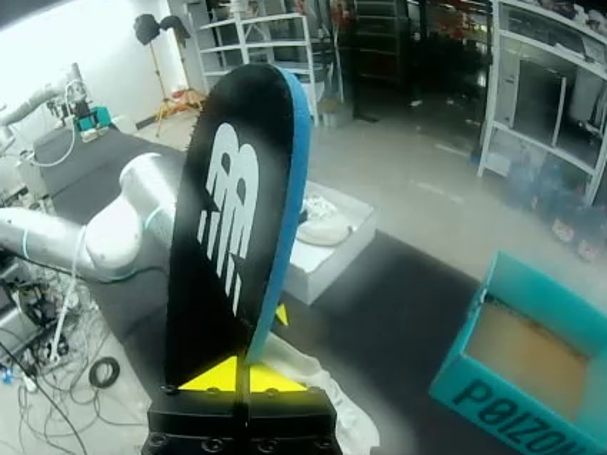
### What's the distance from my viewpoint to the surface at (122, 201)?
roughly 42.9 cm

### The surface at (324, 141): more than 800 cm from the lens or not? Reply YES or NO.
NO

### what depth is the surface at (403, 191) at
roughly 248.3 cm

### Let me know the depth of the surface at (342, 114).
roughly 364.1 cm

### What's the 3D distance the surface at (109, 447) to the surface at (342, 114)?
roughly 393.2 cm

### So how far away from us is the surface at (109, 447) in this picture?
roughly 90.8 cm

